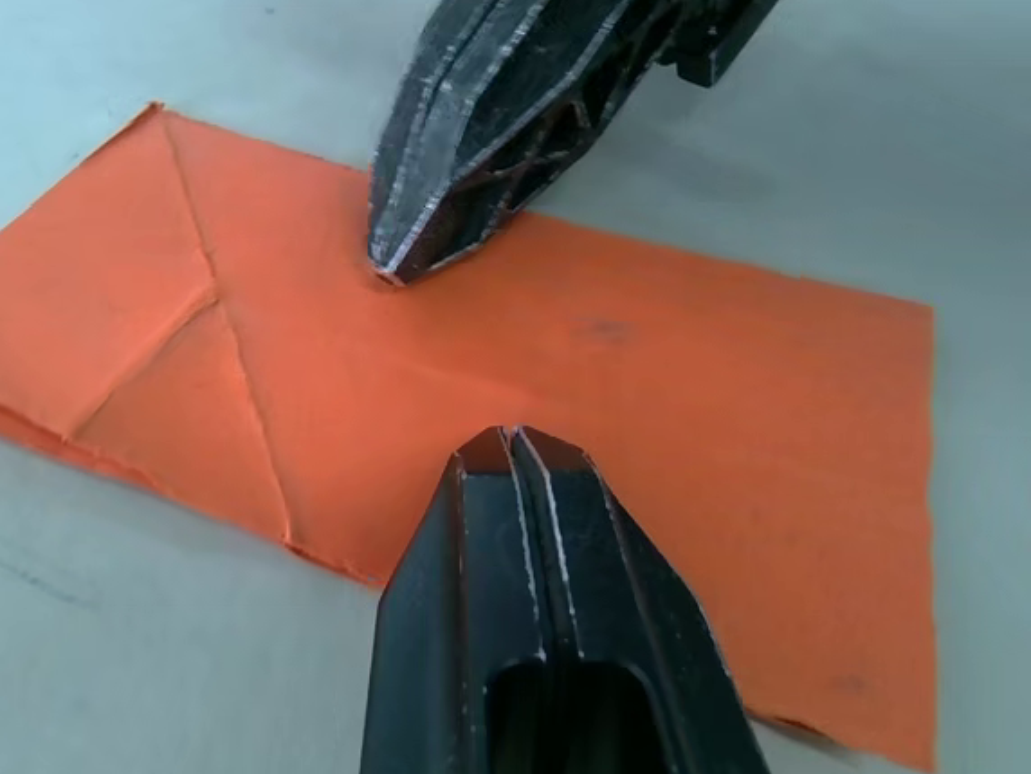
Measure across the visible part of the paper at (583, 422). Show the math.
True size ~ 15.1 cm
Opposite edges: (9, 227), (929, 540)
Apparent size = sqrt((929 - 9)**2 + (540 - 227)**2) = 972 px
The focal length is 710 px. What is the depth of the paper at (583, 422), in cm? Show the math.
Distance = focal length * true size / apparent size = 710 * 15.1 / 972 = 11.0 cm
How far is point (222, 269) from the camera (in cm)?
11.6
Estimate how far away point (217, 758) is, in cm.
8.2
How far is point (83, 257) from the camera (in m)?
0.117
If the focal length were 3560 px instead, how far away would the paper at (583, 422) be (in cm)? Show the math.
Distance = focal length * true size / apparent size = 3560 * 15.1 / 972 = 55.3 cm
